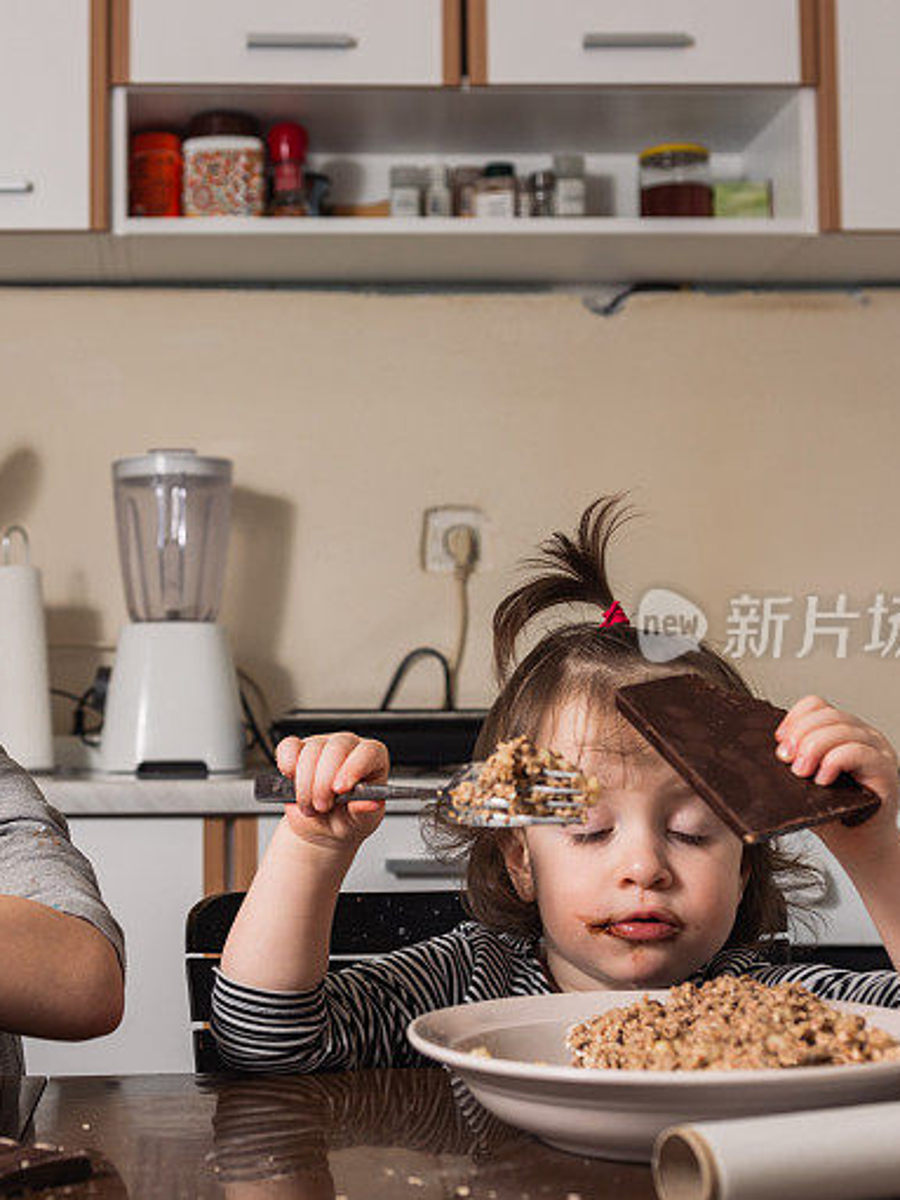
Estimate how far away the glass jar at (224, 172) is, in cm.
227.1
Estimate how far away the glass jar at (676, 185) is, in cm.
236.7
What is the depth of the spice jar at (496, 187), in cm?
234.6
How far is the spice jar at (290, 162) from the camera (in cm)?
232.6
